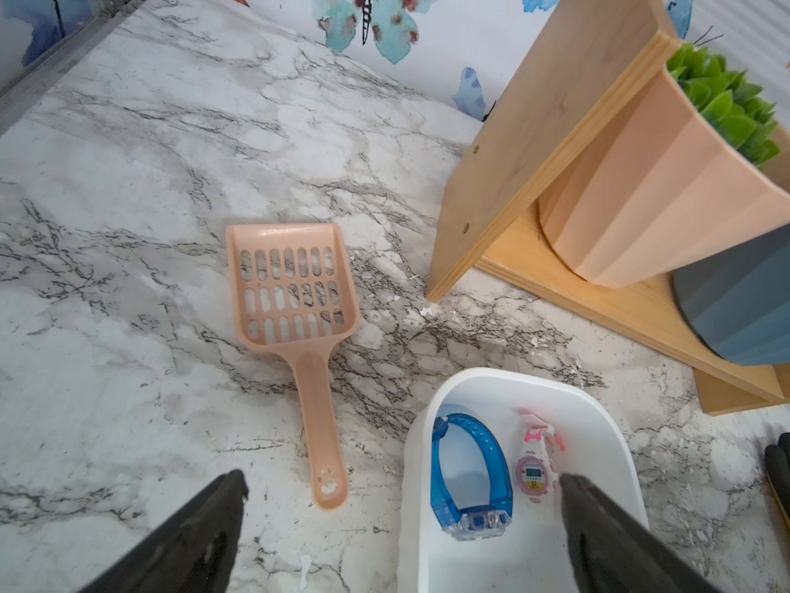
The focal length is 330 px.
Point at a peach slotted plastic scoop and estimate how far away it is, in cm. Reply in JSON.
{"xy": [297, 314], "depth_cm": 26.2}
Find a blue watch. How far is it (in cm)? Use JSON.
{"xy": [475, 522], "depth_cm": 20.8}
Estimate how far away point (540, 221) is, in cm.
28.5
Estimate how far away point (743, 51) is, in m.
0.394
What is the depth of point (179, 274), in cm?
24.4
